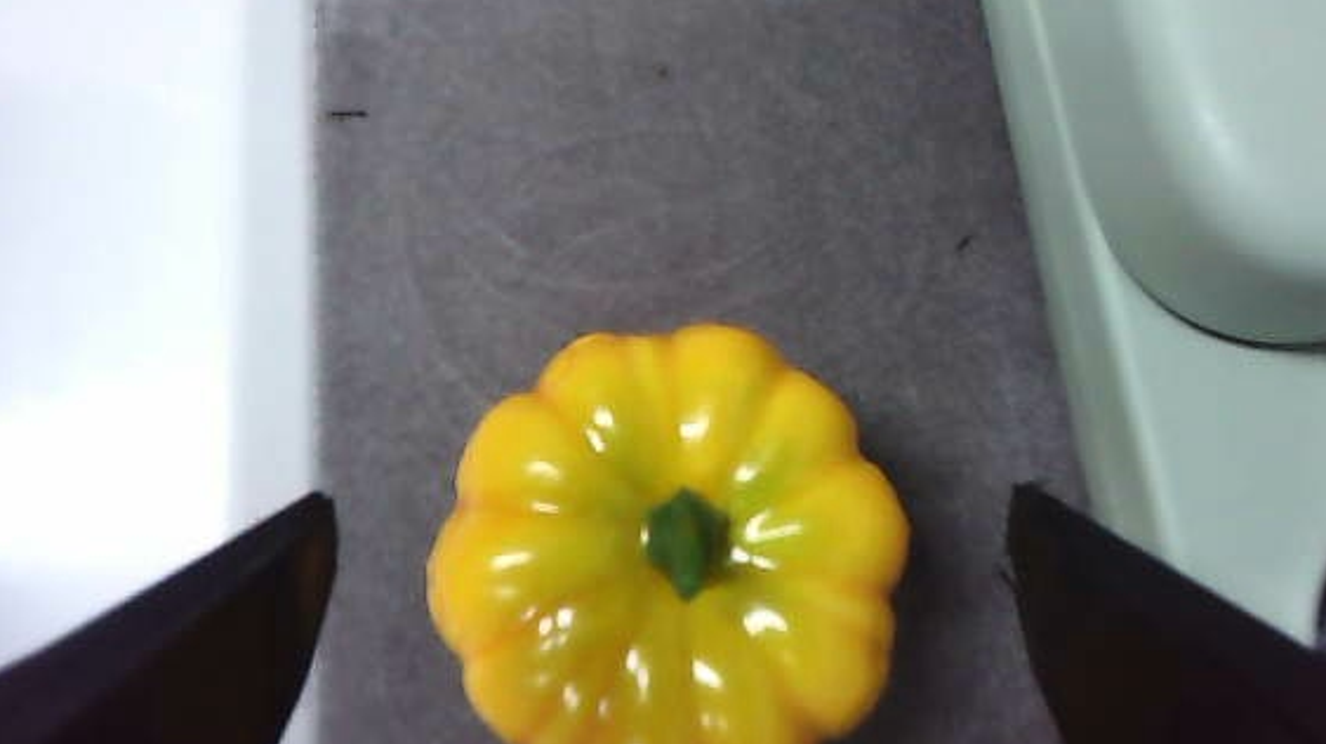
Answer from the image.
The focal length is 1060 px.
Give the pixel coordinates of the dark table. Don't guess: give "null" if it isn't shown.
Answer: (x=653, y=62)
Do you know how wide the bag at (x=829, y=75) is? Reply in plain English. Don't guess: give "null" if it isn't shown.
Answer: null
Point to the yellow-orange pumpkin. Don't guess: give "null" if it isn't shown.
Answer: (x=670, y=568)
